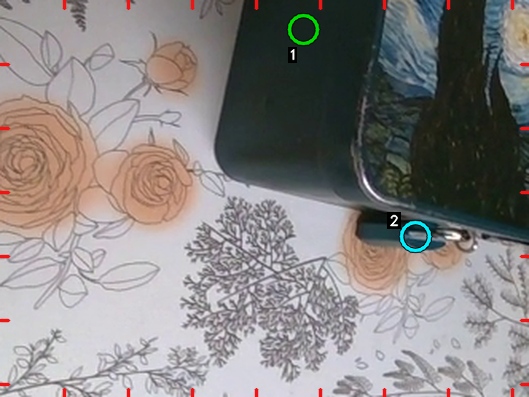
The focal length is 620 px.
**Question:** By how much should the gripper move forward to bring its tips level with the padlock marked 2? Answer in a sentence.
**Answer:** Only counting the approach direction, the padlock marked 2 is forward of the fingertip plane by 118 millimetres.

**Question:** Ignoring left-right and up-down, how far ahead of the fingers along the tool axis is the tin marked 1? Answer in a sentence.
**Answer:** The gripper's remaining advance to be level with the tin marked 1 is 111 millimetres.

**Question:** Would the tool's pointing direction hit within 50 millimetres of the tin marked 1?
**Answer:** yes

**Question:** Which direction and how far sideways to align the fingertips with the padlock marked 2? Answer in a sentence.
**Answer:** I need to move sideways to line up with the padlock marked 2, and the move is 66 millimetres right.

